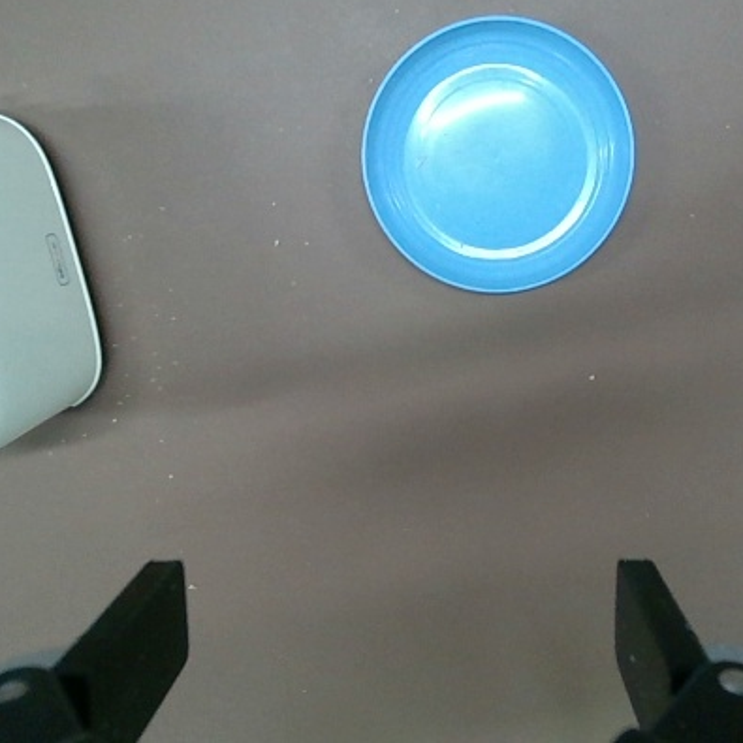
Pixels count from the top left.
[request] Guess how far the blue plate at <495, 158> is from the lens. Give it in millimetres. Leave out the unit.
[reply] 547
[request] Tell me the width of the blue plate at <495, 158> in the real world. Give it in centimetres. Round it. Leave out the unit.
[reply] 20
